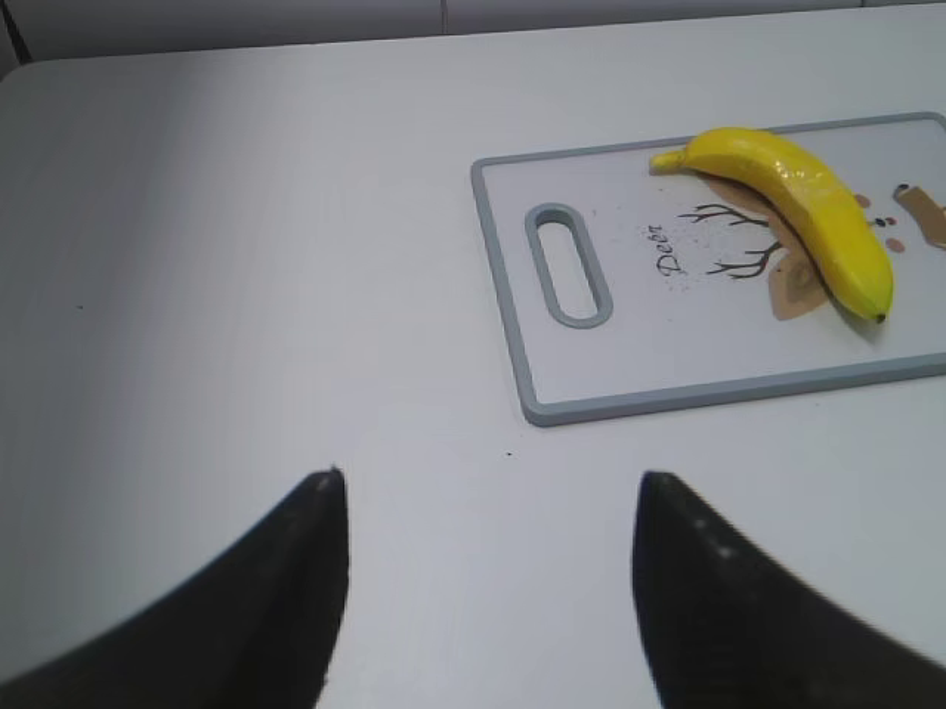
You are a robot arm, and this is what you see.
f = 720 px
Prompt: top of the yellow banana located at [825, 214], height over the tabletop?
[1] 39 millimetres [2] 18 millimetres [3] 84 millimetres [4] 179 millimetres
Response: 1

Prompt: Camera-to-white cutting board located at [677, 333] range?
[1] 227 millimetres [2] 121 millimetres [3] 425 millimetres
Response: 3

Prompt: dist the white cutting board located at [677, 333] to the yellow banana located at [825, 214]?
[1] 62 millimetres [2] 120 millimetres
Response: 2

